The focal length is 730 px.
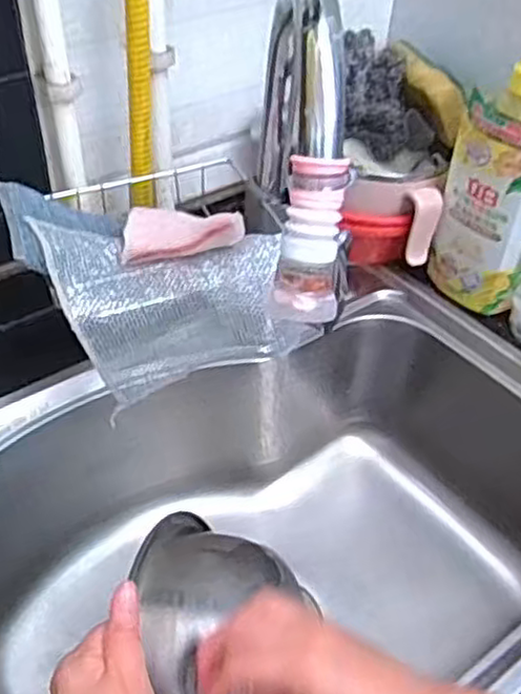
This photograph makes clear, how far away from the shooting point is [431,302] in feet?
2.38

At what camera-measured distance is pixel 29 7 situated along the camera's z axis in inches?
21.76

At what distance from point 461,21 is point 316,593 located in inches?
23.14

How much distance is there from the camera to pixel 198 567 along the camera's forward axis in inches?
20.14

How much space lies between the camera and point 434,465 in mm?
758

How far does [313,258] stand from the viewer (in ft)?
1.26

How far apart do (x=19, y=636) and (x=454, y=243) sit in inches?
21.57

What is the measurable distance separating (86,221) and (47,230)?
62 millimetres

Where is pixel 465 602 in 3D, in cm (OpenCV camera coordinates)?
(18.9, 23.7, 66.4)

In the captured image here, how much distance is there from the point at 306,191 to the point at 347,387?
1.378 ft

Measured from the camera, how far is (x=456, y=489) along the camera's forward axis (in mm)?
744

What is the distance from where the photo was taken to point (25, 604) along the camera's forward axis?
0.67 m

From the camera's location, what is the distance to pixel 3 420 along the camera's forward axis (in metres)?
0.60

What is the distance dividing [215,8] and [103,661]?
0.55 m

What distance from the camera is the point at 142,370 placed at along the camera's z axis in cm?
53.2

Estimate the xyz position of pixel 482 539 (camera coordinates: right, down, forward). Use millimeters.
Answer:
(216, 189, 707)

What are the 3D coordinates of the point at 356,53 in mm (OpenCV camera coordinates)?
(93, -286, 731)

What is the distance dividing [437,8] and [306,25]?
461mm
